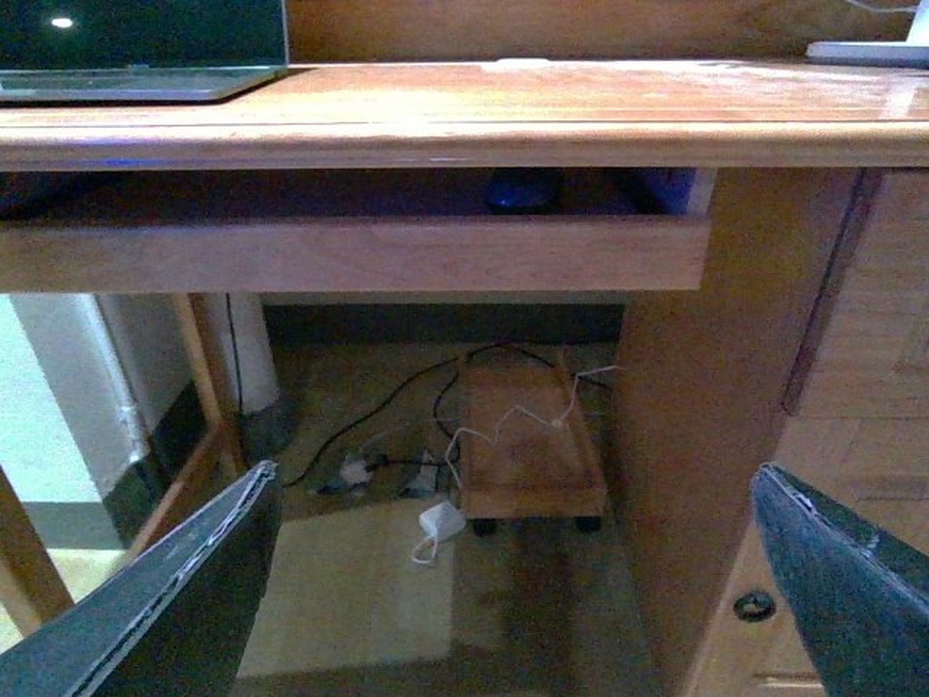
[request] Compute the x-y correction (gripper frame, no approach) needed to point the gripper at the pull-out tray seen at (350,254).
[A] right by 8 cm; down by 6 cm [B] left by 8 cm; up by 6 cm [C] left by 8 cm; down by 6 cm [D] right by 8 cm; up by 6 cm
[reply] [C]
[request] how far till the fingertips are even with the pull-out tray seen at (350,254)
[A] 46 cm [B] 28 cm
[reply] [B]
